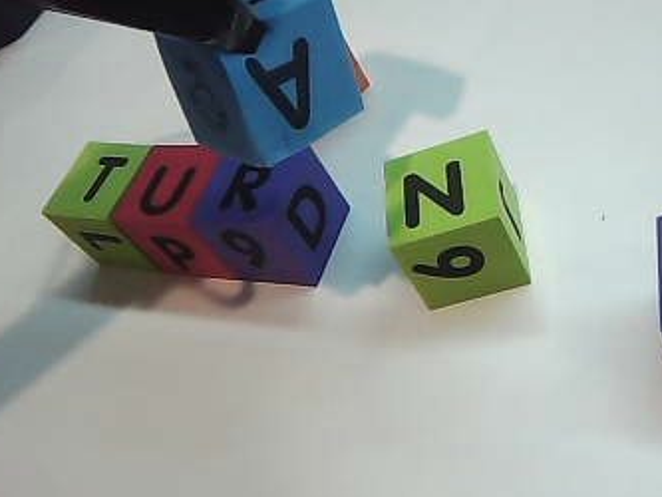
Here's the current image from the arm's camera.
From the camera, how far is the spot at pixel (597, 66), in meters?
The camera is 0.46 m from the spot at pixel (597, 66).
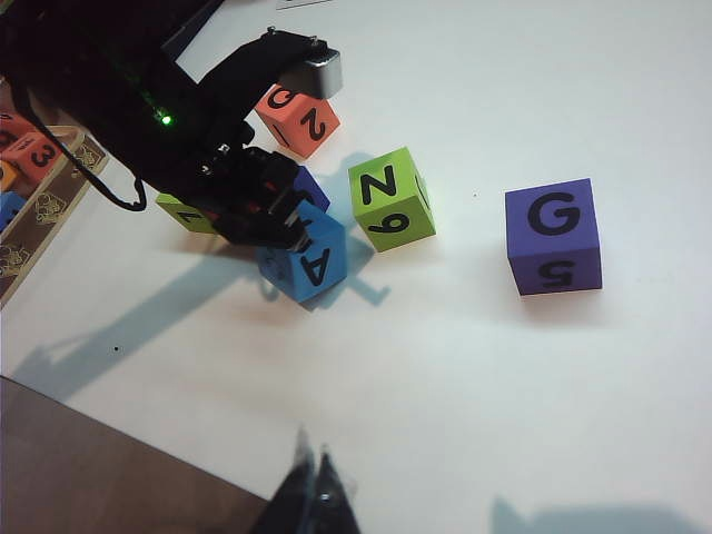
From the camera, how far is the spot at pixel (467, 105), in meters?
The camera is 0.45 m from the spot at pixel (467, 105).
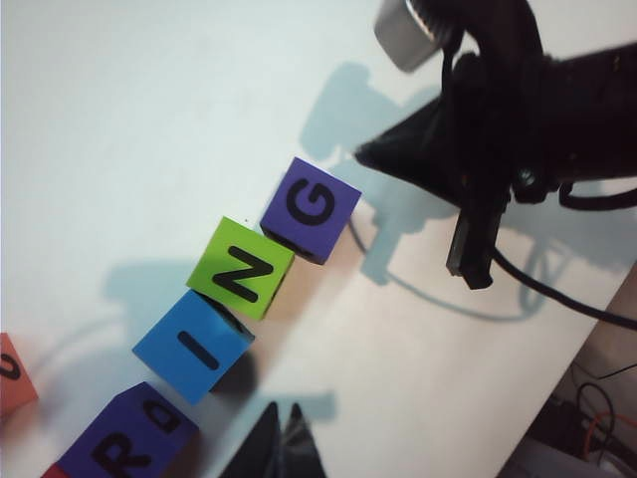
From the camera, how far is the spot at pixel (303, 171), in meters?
The camera is 0.29 m from the spot at pixel (303, 171).
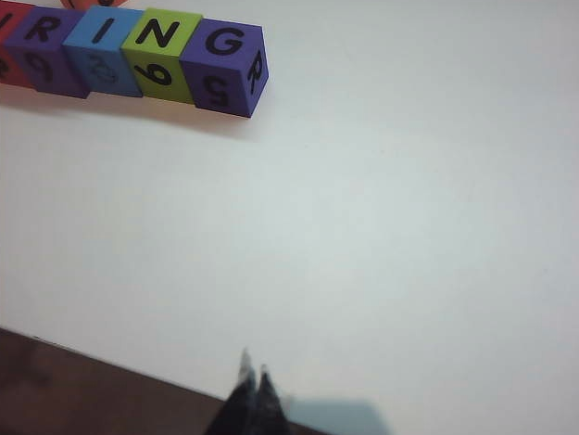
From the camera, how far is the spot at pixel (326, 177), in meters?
The camera is 0.32 m from the spot at pixel (326, 177).
